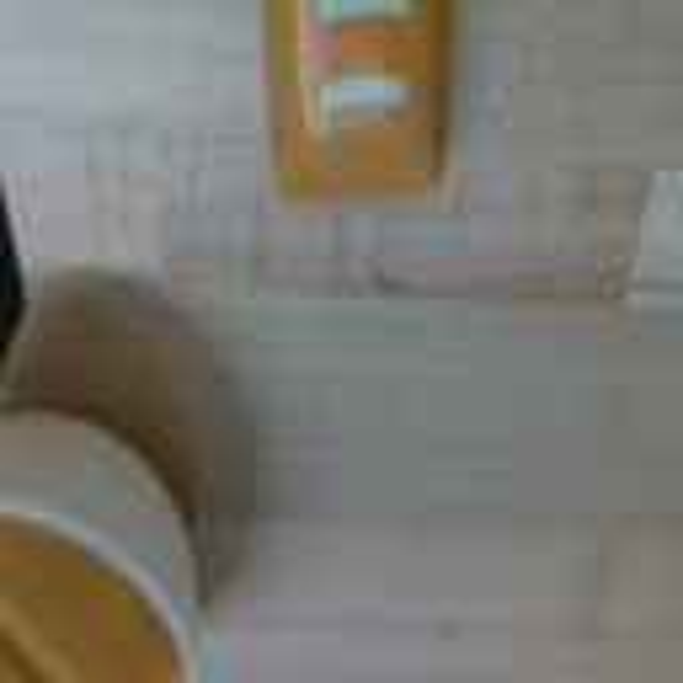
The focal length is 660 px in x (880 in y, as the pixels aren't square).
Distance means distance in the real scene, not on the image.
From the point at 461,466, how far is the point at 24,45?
0.163 meters

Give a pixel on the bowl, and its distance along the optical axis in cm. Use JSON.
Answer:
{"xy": [82, 562], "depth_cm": 19.6}

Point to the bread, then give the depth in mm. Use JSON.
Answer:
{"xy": [354, 93], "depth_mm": 150}

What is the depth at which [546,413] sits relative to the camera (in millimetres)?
220

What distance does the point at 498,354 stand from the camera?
8.32 inches

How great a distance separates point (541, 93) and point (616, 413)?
89 millimetres

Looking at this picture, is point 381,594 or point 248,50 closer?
point 248,50

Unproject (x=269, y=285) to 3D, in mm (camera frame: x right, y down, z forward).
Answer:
(-22, -12, 200)

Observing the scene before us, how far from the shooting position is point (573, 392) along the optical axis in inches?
8.56

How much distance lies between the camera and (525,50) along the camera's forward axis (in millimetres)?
174

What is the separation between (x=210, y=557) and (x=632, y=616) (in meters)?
0.164

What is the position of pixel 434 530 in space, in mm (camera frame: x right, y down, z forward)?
(34, 52, 240)

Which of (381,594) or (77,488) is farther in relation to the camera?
(381,594)

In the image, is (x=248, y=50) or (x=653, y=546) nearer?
(x=248, y=50)

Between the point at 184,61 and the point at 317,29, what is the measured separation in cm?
4.6

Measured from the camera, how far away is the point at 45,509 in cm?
17.2

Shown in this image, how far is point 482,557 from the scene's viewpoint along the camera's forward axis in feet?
0.808

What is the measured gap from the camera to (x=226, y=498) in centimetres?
23.3

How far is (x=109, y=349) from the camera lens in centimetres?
20.7
